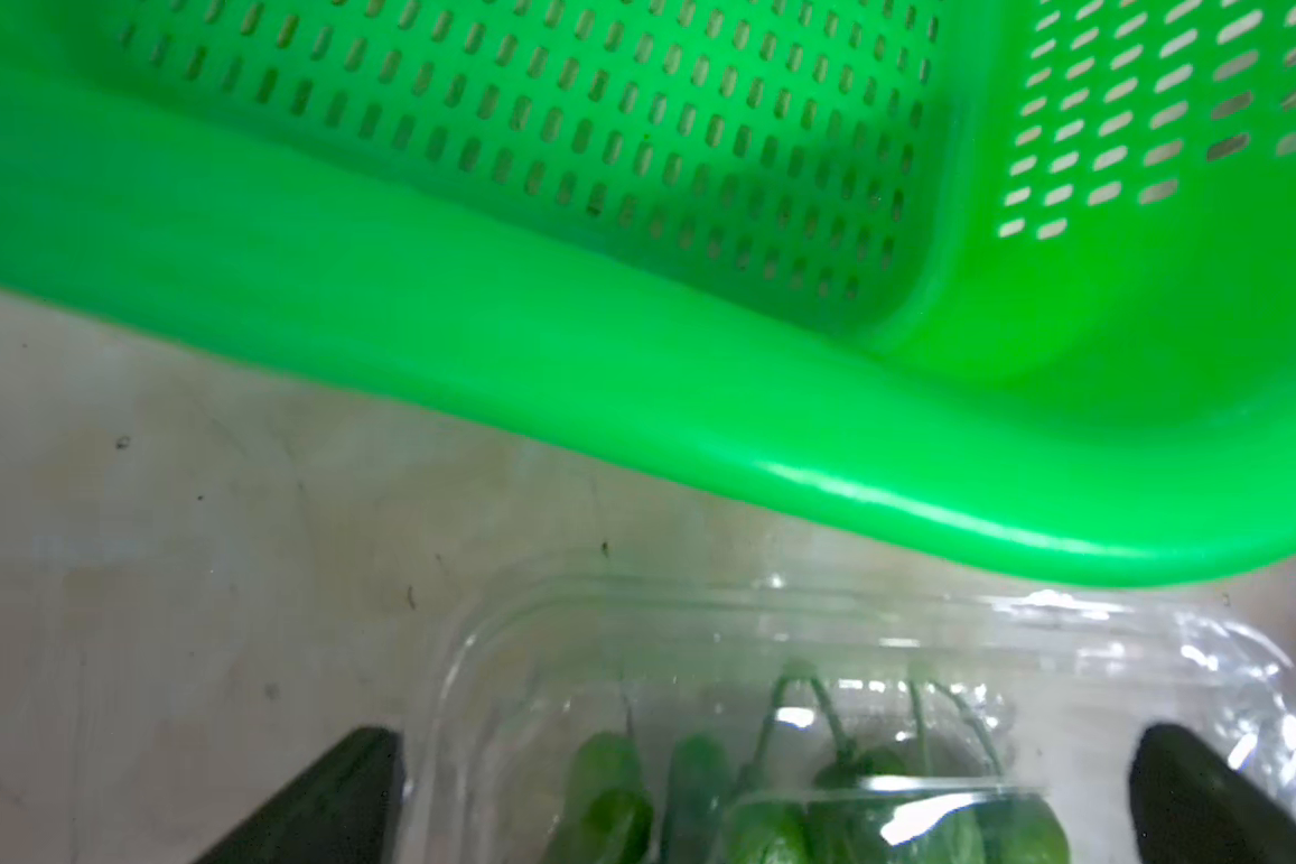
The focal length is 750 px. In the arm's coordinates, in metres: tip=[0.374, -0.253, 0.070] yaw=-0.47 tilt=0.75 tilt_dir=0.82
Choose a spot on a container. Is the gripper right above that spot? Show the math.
Container: pixel (655, 662)
Spot straight below the gripper: (685, 685)
Gap right in the image ≈ -0.006 m
Gap up in the image ≈ 0.004 m
Image right, in the arm's axes = (cos(yaw), sin(yaw)) = (cos(-0.47), sin(-0.47)) = (0.892, -0.453)
Image up, in the arm's axes = (-sin(yaw), cos(yaw)) = (0.453, 0.892)
Move = gap right * image right + gap up * image up = -0.006 * (0.892, -0.453) + 0.004 * (0.453, 0.892) = (-0.004, 0.006) m
New position = tip + move = (0.374, -0.253) + (-0.004, 0.006) = (0.370, -0.247) m
Length of the move = sqrt((-0.004)^2 + 0.006^2) = 0.007 m
Lined up (within 0.02 m)? 0.007 < 0.02, so yes
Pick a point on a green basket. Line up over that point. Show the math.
Green basket: pixel (850, 98)
Spot straight below the gripper: (685, 685)
Gap right in the image ≈ 0.035 m
Gap up in the image ≈ 0.120 m
Image right, in the arm's axes = (cos(yaw), sin(yaw)) = (cos(-0.47), sin(-0.47)) = (0.892, -0.453)
Image up, in the arm's axes = (-sin(yaw), cos(yaw)) = (0.453, 0.892)
Move = gap right * image right + gap up * image up = 0.035 * (0.892, -0.453) + 0.120 * (0.453, 0.892) = (0.086, 0.091) m
New position = tip + move = (0.374, -0.253) + (0.086, 0.091) = (0.460, -0.162) m
Length of the move = sqrt(0.086^2 + 0.091^2) = 0.125 m
Lined up already (within 0.02 m)? 0.125 >= 0.02, so no
